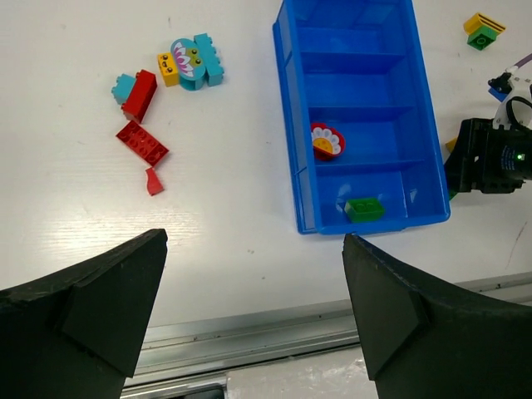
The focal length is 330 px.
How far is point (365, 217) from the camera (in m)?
0.465
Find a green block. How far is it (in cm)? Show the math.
Pixel: (364, 209)
Endpoints: (344, 211), (384, 208)
Size in the image = √((384 - 344)² + (211 - 208)²) = 40 px
Real size ≈ 5.7 cm
Distance from the camera = focal length × real size / size in the image = 330 × 5.7 / 40 = 47.0 cm
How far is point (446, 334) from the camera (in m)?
0.064
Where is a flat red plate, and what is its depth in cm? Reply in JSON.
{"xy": [141, 142], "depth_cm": 42.5}
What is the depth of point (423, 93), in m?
0.457
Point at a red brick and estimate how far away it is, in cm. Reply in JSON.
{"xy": [140, 94], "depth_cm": 42.1}
